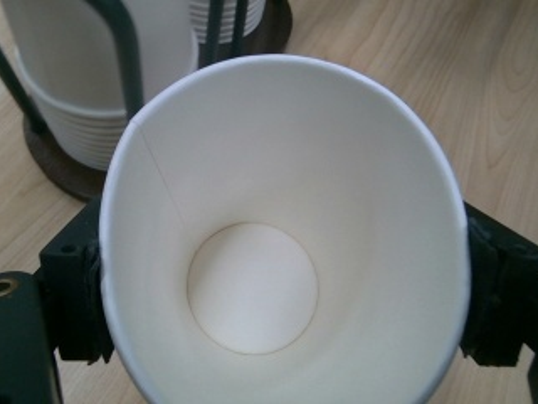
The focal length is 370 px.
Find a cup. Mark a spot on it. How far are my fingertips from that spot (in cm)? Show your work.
Where the fingertips would meet: pixel (266, 208), depth ≈ 11.2 cm
Cup: pixel (281, 228), depth ≈ 13.1 cm
Forward = object depth - fingertip depth = 13.1 - 11.2 = 1.9 cm
Right of the fingertips ≈ 0.7 cm
Down from the fingertips ≈ 0.7 cm
Total distance = sqrt(forward^2 + right^2 + down^2) = sqrt(1.9^2 + 0.7^2 + 0.7^2) = 2.1 cm
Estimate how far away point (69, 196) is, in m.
0.190
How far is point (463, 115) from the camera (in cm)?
24.9
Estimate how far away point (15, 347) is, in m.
0.051
